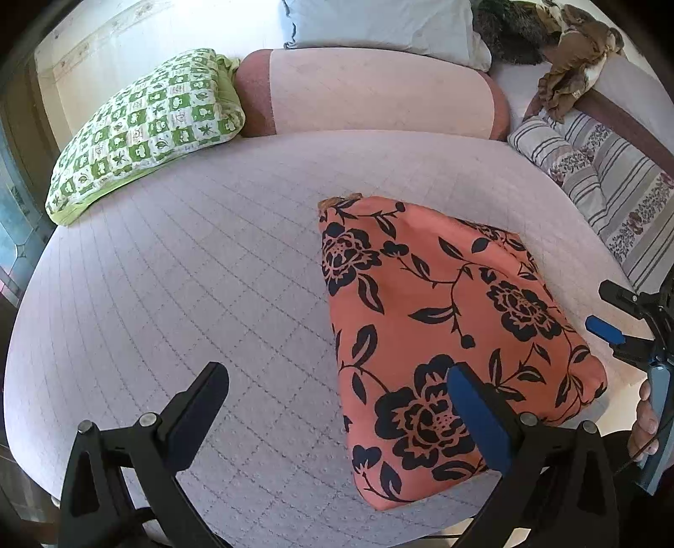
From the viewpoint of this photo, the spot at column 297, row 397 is 19.6cm away.
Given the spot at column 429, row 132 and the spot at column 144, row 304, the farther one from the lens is the spot at column 429, row 132.
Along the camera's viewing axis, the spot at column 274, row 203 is 34.2cm out.
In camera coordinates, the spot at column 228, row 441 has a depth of 16.9cm.
